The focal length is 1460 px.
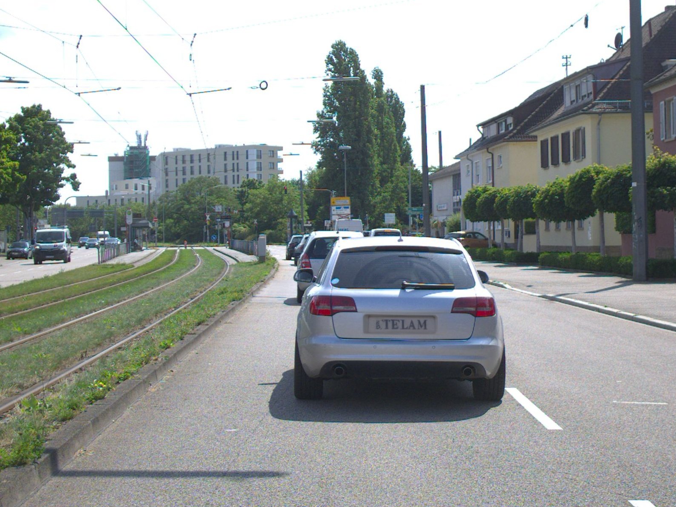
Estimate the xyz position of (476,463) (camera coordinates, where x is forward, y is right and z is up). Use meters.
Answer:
(9.62, 0.92, -1.38)

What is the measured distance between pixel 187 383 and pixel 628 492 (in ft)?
22.1

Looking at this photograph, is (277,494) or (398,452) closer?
(277,494)

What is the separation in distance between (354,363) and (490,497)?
342 cm

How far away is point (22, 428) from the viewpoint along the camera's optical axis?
10683 millimetres

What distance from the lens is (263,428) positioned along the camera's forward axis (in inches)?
442

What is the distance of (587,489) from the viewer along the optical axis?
28.4 ft

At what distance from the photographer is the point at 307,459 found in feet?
31.8

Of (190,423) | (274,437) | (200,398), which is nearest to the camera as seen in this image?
(274,437)

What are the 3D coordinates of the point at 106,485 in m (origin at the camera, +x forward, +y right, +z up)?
(8.67, -1.37, -1.37)

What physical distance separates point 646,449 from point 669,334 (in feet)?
37.0

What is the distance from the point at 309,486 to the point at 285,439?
5.99 feet

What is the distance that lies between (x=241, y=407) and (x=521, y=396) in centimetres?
247

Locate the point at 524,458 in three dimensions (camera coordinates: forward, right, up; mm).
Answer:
(9789, 1254, -1373)

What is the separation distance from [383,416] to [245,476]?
118 inches

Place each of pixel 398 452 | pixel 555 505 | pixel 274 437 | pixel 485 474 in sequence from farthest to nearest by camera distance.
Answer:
pixel 274 437
pixel 398 452
pixel 485 474
pixel 555 505

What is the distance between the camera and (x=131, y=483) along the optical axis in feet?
28.5

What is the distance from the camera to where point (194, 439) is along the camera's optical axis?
1066 cm

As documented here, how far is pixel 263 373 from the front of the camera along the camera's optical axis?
50.5 ft

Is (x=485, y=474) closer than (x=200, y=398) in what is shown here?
Yes

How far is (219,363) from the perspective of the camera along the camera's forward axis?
16414 mm

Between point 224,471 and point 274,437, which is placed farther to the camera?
point 274,437

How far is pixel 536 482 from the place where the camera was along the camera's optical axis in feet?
28.7
